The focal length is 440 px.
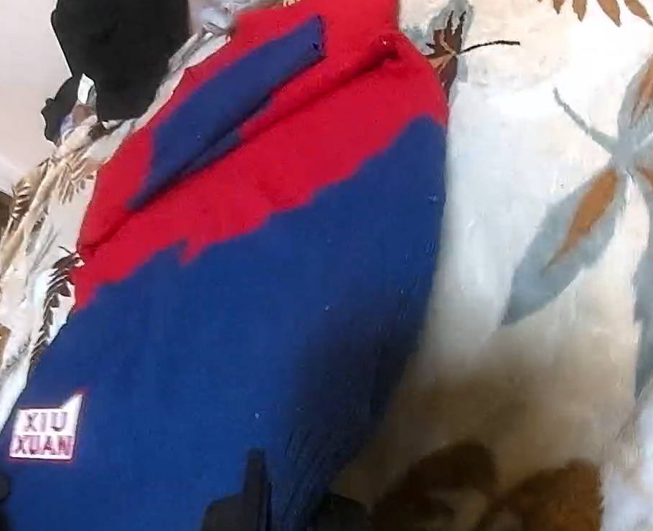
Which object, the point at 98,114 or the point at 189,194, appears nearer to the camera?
the point at 189,194

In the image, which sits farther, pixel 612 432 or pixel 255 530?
pixel 612 432

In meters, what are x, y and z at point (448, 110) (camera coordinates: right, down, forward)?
(0.065, -0.084, 0.219)

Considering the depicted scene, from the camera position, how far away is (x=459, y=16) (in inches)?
10.04

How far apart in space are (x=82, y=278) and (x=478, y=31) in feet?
1.376

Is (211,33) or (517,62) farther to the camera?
(211,33)

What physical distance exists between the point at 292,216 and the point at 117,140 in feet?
1.639

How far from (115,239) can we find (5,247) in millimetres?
588

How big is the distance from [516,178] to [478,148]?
29mm

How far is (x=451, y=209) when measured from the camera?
186 mm

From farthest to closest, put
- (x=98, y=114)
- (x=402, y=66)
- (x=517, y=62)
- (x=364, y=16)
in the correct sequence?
(x=98, y=114) → (x=364, y=16) → (x=402, y=66) → (x=517, y=62)

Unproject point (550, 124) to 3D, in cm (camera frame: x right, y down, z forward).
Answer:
(9.9, -6.6, 17.1)

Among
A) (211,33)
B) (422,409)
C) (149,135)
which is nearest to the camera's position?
(422,409)

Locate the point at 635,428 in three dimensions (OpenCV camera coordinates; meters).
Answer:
(0.104, 0.047, 0.112)

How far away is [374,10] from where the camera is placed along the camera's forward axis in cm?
31.4

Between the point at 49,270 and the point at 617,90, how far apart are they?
58.4 cm

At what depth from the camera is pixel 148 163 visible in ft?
1.332

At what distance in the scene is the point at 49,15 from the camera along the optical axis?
0.808 m

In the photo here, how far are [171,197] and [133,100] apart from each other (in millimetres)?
351

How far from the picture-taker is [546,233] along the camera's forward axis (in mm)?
151

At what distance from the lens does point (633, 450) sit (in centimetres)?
10.9

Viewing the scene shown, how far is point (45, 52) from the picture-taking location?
2.929 ft

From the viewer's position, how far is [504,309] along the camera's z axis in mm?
151
